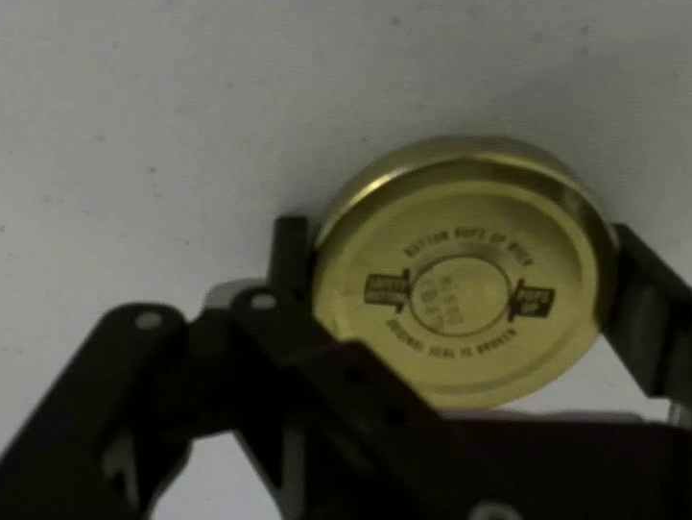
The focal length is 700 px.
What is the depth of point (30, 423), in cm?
9.0
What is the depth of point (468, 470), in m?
0.075
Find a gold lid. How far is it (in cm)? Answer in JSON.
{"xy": [465, 263], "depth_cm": 14.7}
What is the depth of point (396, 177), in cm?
14.1
